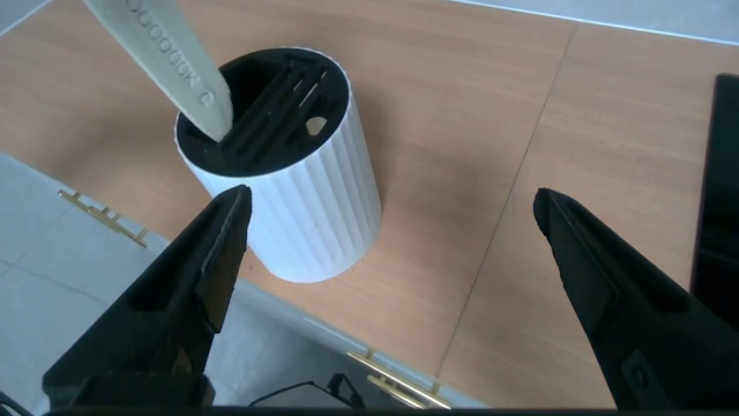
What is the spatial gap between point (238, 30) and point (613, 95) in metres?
0.68

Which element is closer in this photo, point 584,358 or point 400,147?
point 584,358

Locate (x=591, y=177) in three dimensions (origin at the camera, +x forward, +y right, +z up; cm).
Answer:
(46.4, 27.8, 3.6)

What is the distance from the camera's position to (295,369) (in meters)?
1.20

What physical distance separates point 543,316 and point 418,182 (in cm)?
21.5

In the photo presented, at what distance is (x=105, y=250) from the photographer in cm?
122.9

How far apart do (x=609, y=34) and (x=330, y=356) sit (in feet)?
3.53

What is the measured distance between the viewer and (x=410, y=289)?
0.42 m

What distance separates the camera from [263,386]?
1207 millimetres

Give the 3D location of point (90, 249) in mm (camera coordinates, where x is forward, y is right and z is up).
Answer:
(1238, -912, -141)

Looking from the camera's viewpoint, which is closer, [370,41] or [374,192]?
[374,192]

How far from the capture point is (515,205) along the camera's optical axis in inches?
18.08

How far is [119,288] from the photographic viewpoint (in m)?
1.24

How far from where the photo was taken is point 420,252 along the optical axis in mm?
444

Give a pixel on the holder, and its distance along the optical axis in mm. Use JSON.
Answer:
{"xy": [316, 220], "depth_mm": 328}

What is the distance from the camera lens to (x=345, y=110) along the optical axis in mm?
293

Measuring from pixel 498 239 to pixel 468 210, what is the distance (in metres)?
0.05

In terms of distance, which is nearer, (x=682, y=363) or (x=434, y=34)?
(x=682, y=363)
